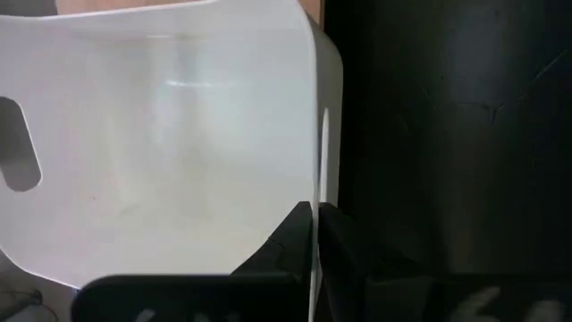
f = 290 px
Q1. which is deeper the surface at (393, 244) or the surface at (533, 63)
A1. The surface at (393, 244) sits farther back.

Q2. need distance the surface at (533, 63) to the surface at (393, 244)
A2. roughly 21.8 cm

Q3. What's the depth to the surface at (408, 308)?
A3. Close to 4.3 cm.

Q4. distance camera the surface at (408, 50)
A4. Maybe 27.0 cm.

